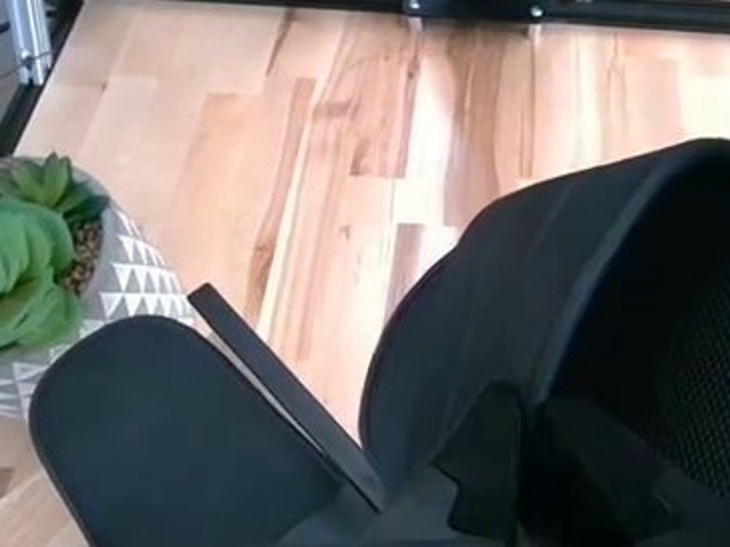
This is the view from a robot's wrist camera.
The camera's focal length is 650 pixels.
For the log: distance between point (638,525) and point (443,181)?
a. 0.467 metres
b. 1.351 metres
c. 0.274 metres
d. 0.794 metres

a

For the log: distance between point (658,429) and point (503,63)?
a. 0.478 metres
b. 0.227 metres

a

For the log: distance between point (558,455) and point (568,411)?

0.010 metres

